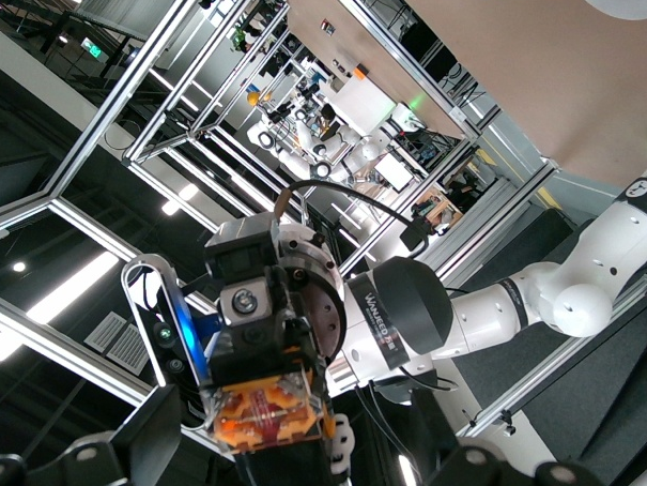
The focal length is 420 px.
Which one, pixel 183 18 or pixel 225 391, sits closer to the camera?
pixel 225 391

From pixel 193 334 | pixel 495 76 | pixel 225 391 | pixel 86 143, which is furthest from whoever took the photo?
pixel 86 143

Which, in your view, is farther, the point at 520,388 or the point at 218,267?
the point at 520,388

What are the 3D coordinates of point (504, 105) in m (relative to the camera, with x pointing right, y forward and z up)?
(0.548, 1.250, 0.417)

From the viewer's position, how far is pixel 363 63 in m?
2.38

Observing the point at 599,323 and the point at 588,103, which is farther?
the point at 588,103

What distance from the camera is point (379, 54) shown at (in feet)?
6.28

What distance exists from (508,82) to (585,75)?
1.043 feet

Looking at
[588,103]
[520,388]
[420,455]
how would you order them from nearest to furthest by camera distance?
[420,455] < [588,103] < [520,388]

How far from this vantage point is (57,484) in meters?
0.10

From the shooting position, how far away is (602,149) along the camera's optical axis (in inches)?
38.87

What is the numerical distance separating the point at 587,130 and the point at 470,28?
1.217 feet

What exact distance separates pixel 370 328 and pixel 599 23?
630 millimetres

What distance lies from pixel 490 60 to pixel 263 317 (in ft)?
3.66

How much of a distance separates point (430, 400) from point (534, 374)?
71.37 inches

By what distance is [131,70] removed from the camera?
115.6cm

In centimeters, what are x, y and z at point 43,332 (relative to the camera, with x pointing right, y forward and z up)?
(-61.1, 89.4, -19.5)

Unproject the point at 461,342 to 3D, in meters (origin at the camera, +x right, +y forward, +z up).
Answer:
(0.254, 0.757, -0.183)

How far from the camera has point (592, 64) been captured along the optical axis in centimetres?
75.0

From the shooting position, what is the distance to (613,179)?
1088mm

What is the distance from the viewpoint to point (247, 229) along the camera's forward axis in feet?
0.67

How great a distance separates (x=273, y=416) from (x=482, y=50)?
1.13 m

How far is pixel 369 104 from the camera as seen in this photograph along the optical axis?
2516 mm
